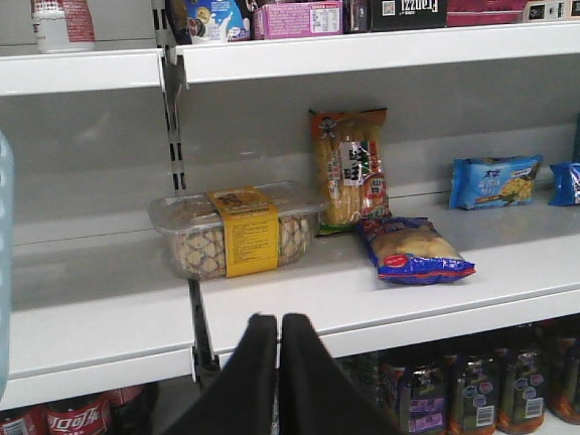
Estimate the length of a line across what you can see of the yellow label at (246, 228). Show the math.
Physical size ≈ 7.0 cm
Edges: (225, 234), (277, 222)
Size in the image = sqrt((277 - 225)^2 + (234 - 222)^2) = 53 px
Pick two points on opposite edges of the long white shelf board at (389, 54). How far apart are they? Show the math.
Physical size ≈ 3.1 cm
Edges: (388, 33), (391, 67)
Size in the image = sqrt((391 - 388)^2 + (67 - 33)^2) = 34 px
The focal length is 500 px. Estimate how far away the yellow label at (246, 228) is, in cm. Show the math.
Distance = focal length * physical size / size in the image = 500 * 7.0 / 53 = 66.0 cm
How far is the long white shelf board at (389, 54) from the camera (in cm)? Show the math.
Distance = focal length * physical size / size in the image = 500 * 3.1 / 34 = 45.6 cm
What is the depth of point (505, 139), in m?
0.934
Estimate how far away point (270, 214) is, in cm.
64.8
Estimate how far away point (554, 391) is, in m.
0.774
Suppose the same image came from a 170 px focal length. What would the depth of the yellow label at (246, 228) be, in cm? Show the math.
Distance = focal length * physical size / size in the image = 170 * 7.0 / 53 = 22.5 cm
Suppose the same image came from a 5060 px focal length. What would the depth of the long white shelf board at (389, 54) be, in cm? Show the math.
Distance = focal length * physical size / size in the image = 5060 * 3.1 / 34 = 461.4 cm
